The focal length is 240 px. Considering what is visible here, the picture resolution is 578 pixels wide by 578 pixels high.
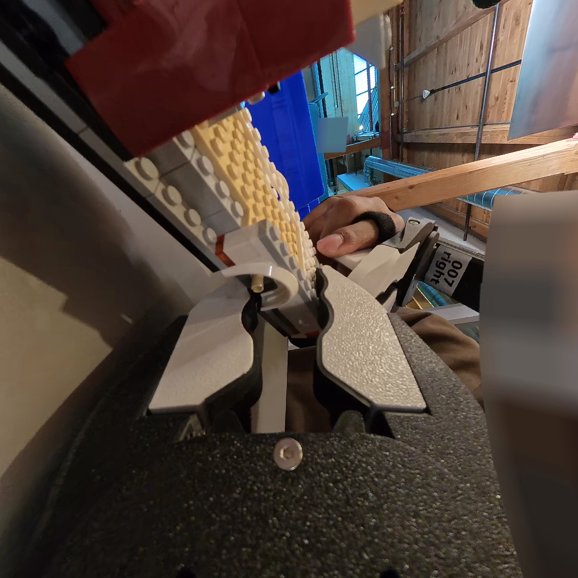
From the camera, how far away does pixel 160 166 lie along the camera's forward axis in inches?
2.36

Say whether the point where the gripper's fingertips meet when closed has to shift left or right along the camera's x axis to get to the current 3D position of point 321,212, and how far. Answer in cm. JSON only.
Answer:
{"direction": "right", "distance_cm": 3.2}

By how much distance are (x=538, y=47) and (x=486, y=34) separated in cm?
245.9

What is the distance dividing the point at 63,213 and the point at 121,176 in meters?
0.040

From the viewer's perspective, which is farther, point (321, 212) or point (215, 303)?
point (321, 212)

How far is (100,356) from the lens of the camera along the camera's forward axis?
0.082 metres

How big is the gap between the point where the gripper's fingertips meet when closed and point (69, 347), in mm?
100

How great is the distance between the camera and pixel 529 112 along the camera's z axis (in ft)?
5.206

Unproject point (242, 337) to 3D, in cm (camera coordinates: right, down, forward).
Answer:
(-1.6, 1.7, 8.3)

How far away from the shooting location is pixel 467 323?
207.1 cm

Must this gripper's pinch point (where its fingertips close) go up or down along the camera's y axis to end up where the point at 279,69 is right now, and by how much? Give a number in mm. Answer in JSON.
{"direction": "up", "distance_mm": 30}

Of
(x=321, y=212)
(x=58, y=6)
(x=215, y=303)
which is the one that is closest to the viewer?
(x=58, y=6)

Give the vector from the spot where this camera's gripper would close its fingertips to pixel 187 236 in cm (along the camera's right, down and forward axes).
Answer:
(-2.9, -0.6, -7.3)

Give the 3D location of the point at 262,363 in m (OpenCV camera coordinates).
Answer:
(-0.028, 0.079, 0.255)

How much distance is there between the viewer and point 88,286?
0.270 ft

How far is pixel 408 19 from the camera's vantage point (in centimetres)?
435.6

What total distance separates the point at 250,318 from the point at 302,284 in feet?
0.085

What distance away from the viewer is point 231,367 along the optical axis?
7.3 centimetres

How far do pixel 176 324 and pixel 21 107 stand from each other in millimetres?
79

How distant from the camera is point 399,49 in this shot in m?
4.650

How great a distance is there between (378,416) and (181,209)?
0.248ft

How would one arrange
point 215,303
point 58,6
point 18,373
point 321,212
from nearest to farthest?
point 58,6, point 18,373, point 215,303, point 321,212

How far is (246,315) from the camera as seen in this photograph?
0.097 meters

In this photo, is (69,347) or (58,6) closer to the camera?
(58,6)

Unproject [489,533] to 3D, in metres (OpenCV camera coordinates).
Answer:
(0.033, 0.040, 0.040)

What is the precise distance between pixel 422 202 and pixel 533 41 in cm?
100.8

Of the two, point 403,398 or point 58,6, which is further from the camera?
point 403,398
